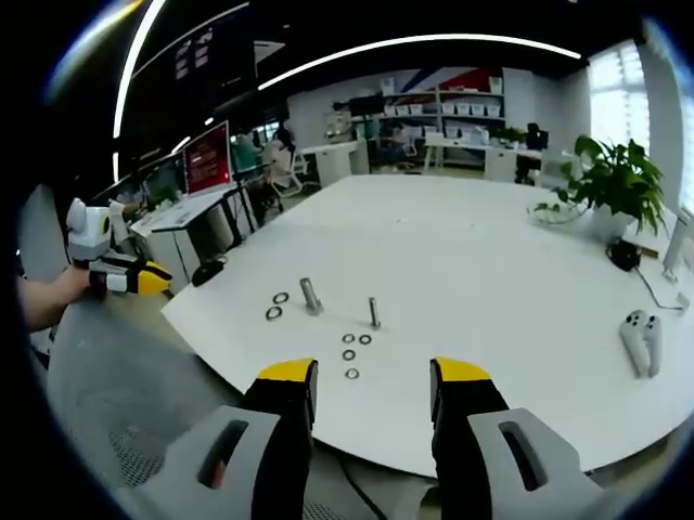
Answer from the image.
How much further away from here is pixel (x=488, y=342) than pixel (x=439, y=376)? Round it. Answer in a sentence.
Answer: Measured from the camera, pixel (x=488, y=342) sits behind pixel (x=439, y=376) by 8 in.
Can you tell me whether pixel (x=287, y=325) or pixel (x=517, y=131) is closer to the camera? Answer in a sentence.
Answer: When pixel (x=287, y=325) and pixel (x=517, y=131) are compared by distance to the camera, the closer is pixel (x=287, y=325).
Out of pixel (x=324, y=381) and pixel (x=293, y=129), which one is the farther away? Answer in a sentence.
Answer: Comparing pixel (x=293, y=129) and pixel (x=324, y=381), the more distant object is pixel (x=293, y=129).
Tell me the distance from the camera to pixel (x=274, y=320). Round it. Tell me briefly.
Answer: The depth of pixel (x=274, y=320) is 15 in.
Based on this photo, what's the distance between pixel (x=324, y=381) and pixel (x=488, y=342)? Round it. Tell me briefly.
Answer: The distance separating pixel (x=324, y=381) and pixel (x=488, y=342) is roughly 9 in.
